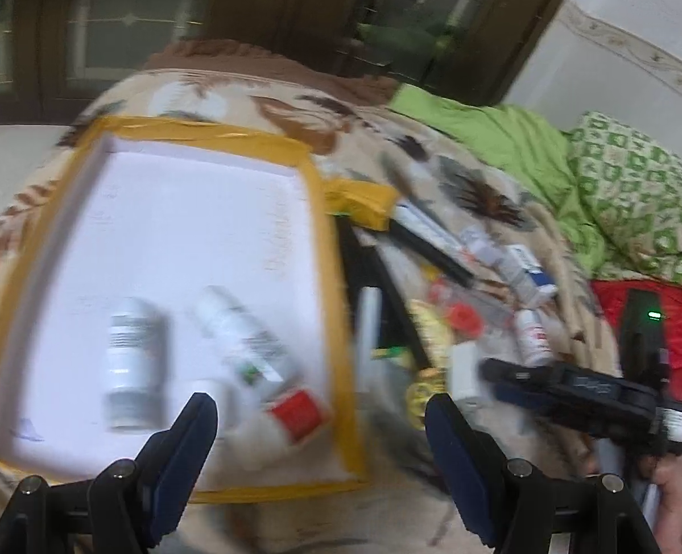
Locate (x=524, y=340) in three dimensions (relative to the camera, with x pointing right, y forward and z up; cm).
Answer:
(19.7, 33.4, -6.5)

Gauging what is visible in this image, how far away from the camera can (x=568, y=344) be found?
34.4 centimetres

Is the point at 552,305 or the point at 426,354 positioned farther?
the point at 552,305

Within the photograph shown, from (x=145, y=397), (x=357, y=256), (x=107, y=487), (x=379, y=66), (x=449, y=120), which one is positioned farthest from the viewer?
(x=379, y=66)

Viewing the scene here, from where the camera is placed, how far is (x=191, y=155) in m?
0.32

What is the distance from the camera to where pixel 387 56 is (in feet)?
3.07

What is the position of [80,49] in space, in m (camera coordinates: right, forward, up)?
(-0.848, 0.740, 0.797)

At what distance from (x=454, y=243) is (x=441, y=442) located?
1.042 ft

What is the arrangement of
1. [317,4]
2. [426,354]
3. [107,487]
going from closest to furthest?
[107,487] → [426,354] → [317,4]

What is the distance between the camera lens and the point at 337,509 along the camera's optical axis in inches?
7.29

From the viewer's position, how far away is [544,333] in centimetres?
33.6

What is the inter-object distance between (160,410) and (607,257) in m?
0.62

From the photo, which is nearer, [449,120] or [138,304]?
[138,304]

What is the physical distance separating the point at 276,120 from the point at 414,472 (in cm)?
41.1

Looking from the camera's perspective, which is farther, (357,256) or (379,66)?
(379,66)

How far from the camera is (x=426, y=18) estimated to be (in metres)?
0.83

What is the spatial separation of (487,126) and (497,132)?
0.02 metres

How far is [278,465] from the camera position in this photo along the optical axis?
18.6 cm

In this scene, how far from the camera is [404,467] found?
0.22 meters

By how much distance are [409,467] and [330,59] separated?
1082 mm

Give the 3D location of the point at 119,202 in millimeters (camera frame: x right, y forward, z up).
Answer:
(-192, 259, 69)

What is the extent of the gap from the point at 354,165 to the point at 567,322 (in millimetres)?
324

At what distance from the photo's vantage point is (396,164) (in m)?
0.43
